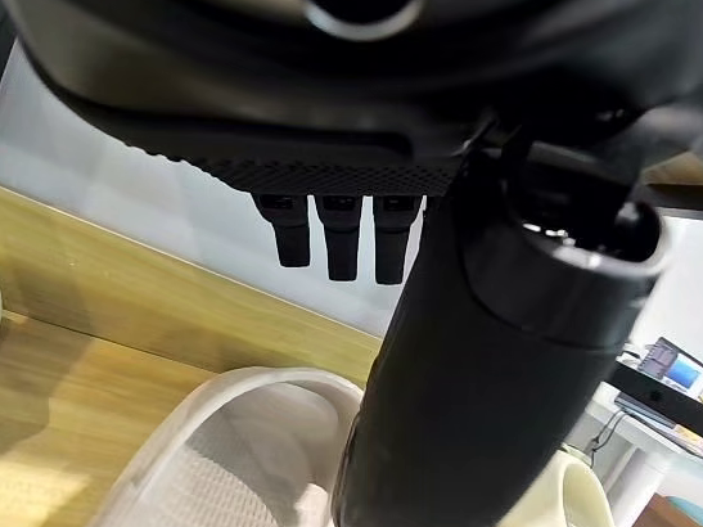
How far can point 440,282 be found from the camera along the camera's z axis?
0.060 m

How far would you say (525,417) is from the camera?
0.200 ft

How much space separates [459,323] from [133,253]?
283mm

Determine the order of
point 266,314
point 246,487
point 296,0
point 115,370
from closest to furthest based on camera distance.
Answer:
1. point 296,0
2. point 246,487
3. point 115,370
4. point 266,314

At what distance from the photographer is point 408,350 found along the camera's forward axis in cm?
6.8

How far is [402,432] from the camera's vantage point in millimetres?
74

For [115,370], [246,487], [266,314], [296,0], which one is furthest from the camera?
[266,314]

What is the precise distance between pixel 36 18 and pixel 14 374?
233mm

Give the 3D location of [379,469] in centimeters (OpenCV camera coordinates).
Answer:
(0.6, 4.3, 8.2)

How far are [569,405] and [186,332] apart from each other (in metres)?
0.294

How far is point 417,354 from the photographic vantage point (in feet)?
0.218

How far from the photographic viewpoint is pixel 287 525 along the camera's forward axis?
18.8cm

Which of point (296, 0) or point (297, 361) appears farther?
point (297, 361)

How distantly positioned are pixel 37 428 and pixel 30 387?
3.2cm

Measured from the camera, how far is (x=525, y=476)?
68 millimetres

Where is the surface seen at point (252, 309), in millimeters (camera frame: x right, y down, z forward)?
(-79, 37, 321)

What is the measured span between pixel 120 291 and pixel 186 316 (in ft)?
0.155

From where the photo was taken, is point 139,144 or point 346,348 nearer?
point 139,144

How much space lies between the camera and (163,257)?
0.292 meters

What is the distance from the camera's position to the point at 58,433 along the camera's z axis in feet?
0.626

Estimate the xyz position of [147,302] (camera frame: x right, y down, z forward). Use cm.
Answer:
(-14.7, 2.9, 29.4)

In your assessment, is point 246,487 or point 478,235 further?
point 246,487

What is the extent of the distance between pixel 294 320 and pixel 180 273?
0.096m
